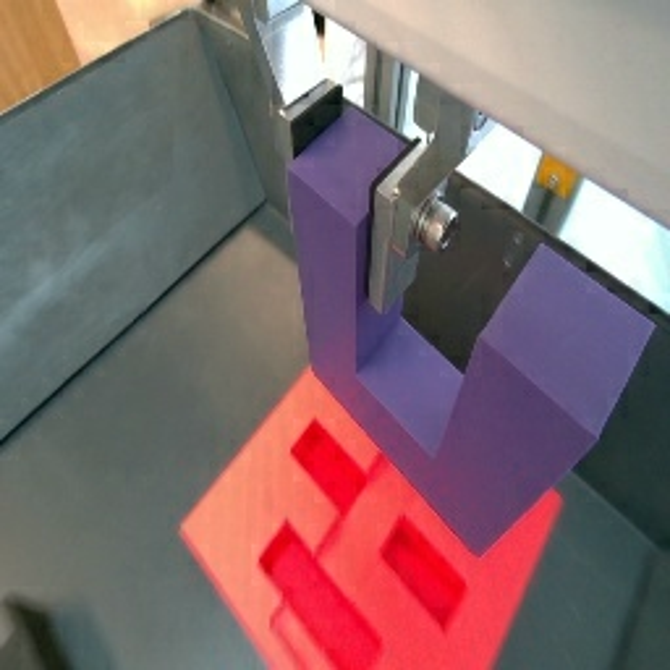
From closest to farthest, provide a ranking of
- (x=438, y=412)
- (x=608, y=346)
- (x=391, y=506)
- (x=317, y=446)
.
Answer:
(x=608, y=346) → (x=438, y=412) → (x=391, y=506) → (x=317, y=446)

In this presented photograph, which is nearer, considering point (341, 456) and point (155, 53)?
point (341, 456)

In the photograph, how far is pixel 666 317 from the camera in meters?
0.305

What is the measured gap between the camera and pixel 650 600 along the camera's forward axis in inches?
13.82

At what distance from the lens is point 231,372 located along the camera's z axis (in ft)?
1.524

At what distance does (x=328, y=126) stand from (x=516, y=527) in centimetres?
30.7

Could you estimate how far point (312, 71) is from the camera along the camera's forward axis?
128mm

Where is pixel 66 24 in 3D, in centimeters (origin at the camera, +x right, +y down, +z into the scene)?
(-107.3, -95.6, 166.5)

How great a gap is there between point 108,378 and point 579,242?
1.613ft

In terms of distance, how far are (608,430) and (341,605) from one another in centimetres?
26.8

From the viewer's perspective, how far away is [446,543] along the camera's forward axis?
33.1 cm

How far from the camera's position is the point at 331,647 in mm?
335

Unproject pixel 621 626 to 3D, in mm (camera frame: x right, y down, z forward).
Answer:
(254, 190, 350)

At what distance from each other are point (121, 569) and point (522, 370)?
1.304 ft

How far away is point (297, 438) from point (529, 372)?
0.294 meters

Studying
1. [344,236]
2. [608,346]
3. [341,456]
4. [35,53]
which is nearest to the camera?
[608,346]

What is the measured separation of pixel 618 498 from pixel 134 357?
20.51 inches

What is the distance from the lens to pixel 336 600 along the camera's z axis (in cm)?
35.0

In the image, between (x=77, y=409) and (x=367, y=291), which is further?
(x=77, y=409)

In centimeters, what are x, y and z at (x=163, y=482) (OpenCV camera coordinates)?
(-16.5, 11.2, 41.0)

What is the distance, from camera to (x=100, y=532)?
38.9 centimetres

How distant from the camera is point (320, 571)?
35.8cm
